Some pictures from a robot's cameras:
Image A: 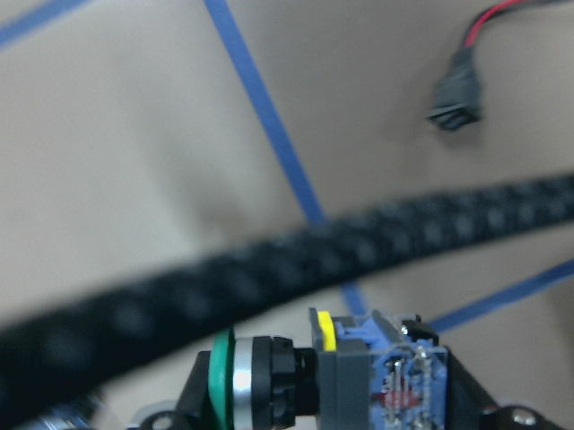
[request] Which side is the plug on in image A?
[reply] right
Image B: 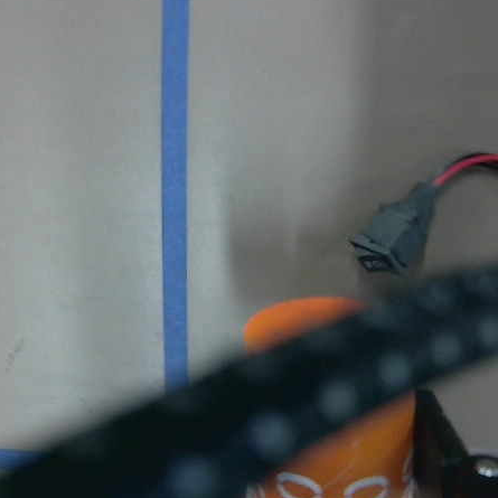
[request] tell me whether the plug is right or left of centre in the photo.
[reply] right
